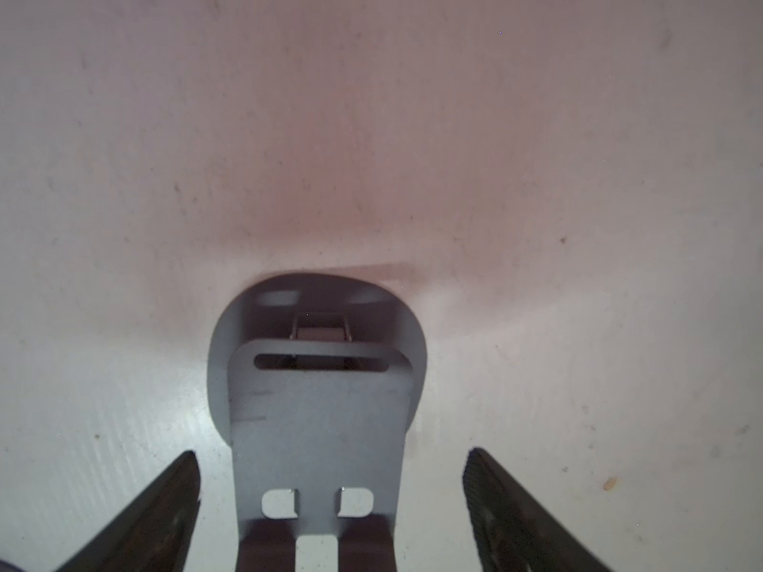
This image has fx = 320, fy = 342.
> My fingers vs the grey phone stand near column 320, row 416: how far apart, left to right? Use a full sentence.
With respect to the gripper tips, the lateral displacement of the grey phone stand near column 320, row 416 is 0.006 m to the left.
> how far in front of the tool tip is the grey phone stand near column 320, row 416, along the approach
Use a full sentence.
The approach-axis offset between the TCP and the grey phone stand near column 320, row 416 is 0.015 m.
